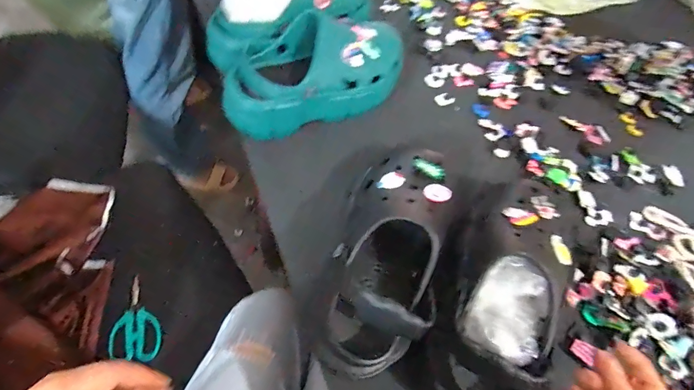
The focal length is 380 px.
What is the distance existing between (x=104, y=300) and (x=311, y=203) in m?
0.481

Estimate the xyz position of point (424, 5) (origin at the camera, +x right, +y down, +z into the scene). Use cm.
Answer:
(14.2, -35.1, 69.1)

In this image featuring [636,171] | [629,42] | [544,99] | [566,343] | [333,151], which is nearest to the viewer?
[566,343]

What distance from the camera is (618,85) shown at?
655 mm

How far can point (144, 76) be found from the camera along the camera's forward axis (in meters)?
0.937

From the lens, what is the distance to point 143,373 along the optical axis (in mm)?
309

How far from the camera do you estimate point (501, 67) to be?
62.6 cm

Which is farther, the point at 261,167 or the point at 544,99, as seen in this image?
the point at 544,99

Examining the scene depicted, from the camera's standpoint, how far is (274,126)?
492 mm

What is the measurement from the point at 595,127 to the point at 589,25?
289 millimetres

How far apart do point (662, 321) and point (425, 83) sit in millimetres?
421

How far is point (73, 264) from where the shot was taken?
0.668m

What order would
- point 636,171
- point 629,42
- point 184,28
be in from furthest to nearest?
point 184,28, point 629,42, point 636,171

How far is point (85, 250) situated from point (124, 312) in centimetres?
14.9

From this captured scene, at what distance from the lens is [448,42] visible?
0.657m

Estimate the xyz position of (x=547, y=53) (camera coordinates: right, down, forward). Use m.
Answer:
(0.349, -0.249, 0.671)

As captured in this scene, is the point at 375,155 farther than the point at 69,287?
No

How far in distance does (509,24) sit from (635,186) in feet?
1.130

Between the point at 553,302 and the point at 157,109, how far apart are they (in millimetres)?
1042

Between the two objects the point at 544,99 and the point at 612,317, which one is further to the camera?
the point at 544,99

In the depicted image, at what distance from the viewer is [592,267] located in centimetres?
47.8

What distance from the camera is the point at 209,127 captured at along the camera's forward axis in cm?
118.5

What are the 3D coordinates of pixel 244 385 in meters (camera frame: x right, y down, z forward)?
(-0.148, 0.272, 0.539)
